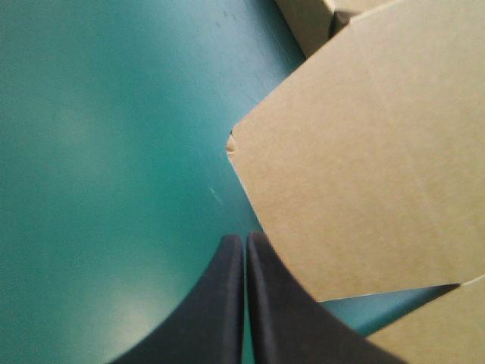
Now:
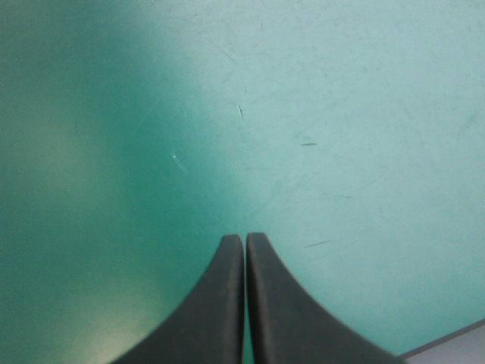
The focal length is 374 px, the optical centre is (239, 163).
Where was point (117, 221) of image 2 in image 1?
[170, 248]
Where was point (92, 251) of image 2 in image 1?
[151, 272]
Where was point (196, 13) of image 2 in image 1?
[230, 65]
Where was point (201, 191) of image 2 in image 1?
[238, 223]
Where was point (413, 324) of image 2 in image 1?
[410, 337]
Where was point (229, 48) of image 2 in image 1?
[259, 97]
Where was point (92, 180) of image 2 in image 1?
[148, 213]
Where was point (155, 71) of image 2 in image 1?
[196, 118]
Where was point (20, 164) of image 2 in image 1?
[88, 198]
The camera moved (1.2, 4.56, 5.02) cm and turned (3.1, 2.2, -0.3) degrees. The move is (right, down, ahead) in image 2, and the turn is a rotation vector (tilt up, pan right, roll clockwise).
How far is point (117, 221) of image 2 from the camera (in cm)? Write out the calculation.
Same point in image 1: (170, 248)
Lens distortion: small
With the camera's turn undone = (170, 248) rotated by (-3.1, -2.2, 0.3) degrees = (153, 270)
Parallax in y = 270 - 221 = 49 px
Pixels from centre = 270 - 163 = 107 px
Depth = (focal length * move down - pixels from centre * move ahead) / parallax = (374 * 4.56 - 107 * 5.02) / 49 = (1705.44 - 537.14) / 49 = 1168.3 / 49 = 23.8 cm
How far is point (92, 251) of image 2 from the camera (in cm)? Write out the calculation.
Same point in image 1: (151, 272)
Lens distortion: small
With the camera's turn undone = (151, 272) rotated by (-3.1, -2.2, 0.3) degrees = (133, 295)
Parallax in y = 295 - 251 = 44 px
Pixels from centre = 295 - 163 = 132 px
Depth = (focal length * move down - pixels from centre * move ahead) / parallax = (374 * 4.56 - 132 * 5.02) / 44 = (1705.44 - 662.64) / 44 = 1042.8 / 44 = 23.7 cm
